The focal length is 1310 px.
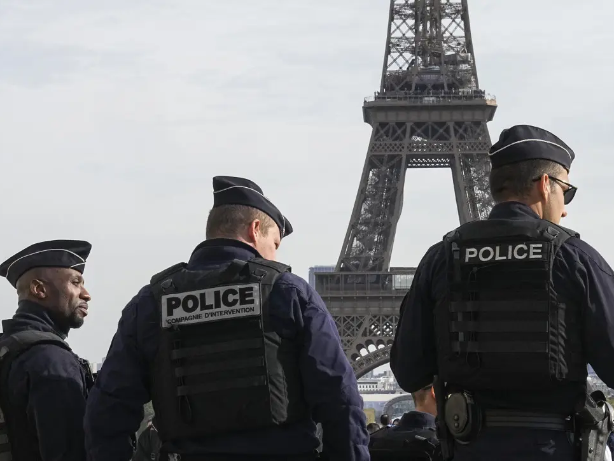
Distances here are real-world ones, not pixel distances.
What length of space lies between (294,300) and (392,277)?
167 feet

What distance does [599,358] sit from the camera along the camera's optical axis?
18.3 feet

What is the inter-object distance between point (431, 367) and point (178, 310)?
120cm

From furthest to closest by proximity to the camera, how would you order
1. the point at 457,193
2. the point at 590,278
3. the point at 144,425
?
the point at 457,193, the point at 144,425, the point at 590,278

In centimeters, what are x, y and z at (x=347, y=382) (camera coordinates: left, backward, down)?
(-17, -566, 66)

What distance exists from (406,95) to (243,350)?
2078 inches

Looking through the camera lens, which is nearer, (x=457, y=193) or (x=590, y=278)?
(x=590, y=278)

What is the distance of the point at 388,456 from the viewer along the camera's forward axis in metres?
7.37

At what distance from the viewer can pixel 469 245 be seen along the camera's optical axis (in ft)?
19.2

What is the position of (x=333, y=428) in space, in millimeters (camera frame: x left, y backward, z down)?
(-115, -5601, 850)

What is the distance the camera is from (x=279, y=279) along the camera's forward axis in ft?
19.5

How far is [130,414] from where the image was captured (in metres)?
5.94

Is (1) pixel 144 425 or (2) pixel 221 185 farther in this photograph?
(1) pixel 144 425

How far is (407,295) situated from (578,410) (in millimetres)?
975

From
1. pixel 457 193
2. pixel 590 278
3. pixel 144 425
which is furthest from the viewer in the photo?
pixel 457 193

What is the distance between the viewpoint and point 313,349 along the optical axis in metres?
5.70

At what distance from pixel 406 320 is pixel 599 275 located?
3.02 ft

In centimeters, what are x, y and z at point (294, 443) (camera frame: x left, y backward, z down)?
(5, -581, 95)

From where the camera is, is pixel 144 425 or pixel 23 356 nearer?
pixel 23 356

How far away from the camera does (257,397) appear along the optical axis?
5.77 meters

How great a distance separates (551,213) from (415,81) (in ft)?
174

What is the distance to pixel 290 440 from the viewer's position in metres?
5.81

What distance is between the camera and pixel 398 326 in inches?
237
